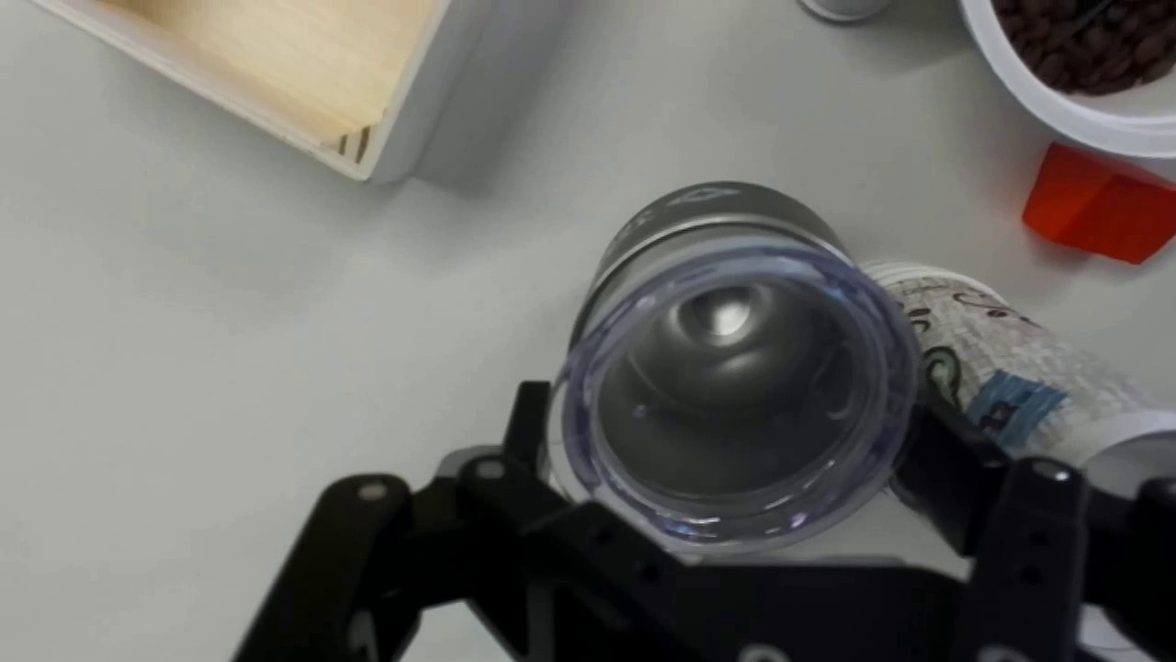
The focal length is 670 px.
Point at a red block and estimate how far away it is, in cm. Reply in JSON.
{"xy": [1099, 207], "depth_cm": 24.7}
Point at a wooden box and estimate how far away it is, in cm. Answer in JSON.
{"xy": [312, 54], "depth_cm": 25.3}
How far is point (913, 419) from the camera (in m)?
0.142
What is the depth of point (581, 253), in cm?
27.7
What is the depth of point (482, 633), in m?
0.329
